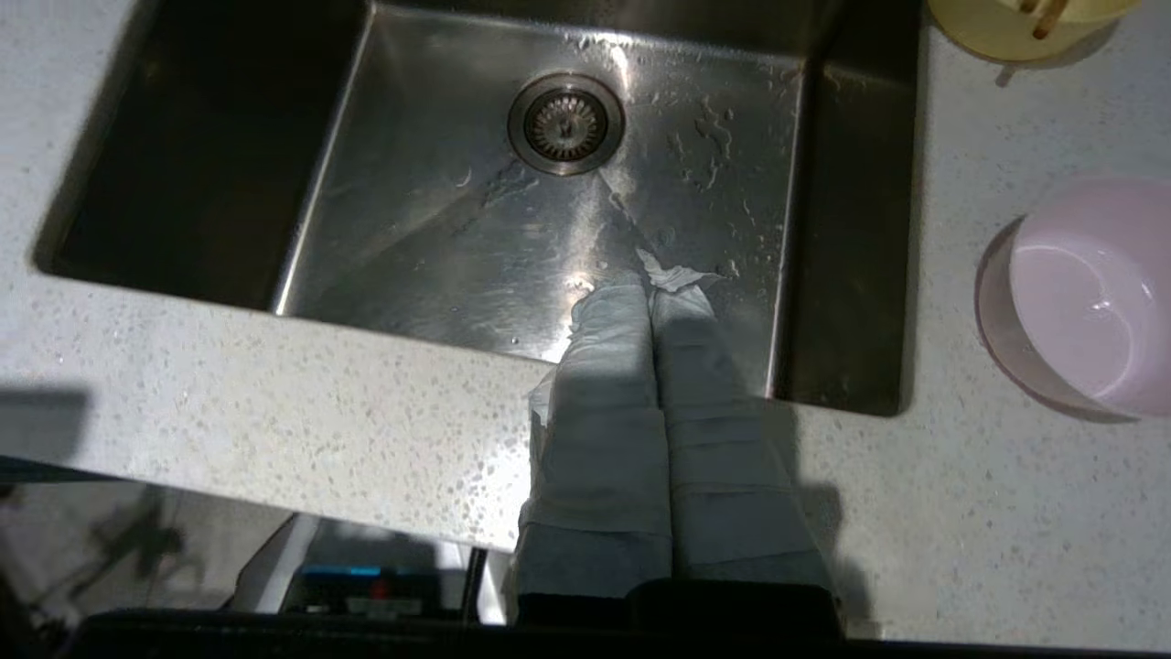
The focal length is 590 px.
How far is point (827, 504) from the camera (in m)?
0.284
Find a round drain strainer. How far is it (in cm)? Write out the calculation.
Position in the image: (567, 111)
Opposite edges: (509, 124), (622, 124)
Size in pixels = 622 − 509 = 113 px
Real size ≈ 11.9 cm
Distance from the camera = focal length × real size / size in pixels = 590 × 11.9 / 113 = 62.1 cm
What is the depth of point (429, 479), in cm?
29.6
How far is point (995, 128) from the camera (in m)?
0.352
